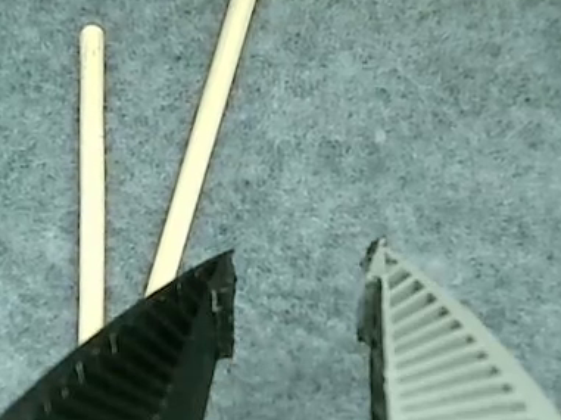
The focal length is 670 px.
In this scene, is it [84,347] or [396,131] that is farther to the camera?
[396,131]

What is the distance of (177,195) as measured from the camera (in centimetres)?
15.0

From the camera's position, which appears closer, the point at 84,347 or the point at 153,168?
the point at 84,347

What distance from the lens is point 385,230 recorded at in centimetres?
15.4

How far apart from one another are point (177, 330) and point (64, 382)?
2.1 centimetres

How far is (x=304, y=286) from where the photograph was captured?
0.154m

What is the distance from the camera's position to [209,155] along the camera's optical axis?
0.491 feet

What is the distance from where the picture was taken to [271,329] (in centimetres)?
15.4

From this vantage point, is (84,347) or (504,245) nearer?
(84,347)

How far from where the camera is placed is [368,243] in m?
0.154

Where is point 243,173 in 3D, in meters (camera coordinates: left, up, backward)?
(0.008, 0.008, -0.151)

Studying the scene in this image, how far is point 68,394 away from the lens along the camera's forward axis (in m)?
0.093

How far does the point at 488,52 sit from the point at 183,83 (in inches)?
2.73

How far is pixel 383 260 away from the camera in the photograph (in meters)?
0.128

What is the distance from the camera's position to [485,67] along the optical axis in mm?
153

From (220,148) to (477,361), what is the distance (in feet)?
0.246

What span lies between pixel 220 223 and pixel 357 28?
5.4cm

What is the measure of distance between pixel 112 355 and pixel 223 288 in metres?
0.029

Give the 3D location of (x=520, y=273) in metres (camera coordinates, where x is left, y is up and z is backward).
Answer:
(-0.054, -0.014, -0.157)

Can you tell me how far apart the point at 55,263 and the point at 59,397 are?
6.6cm

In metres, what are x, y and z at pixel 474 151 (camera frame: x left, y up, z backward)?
(-0.044, 0.013, -0.154)
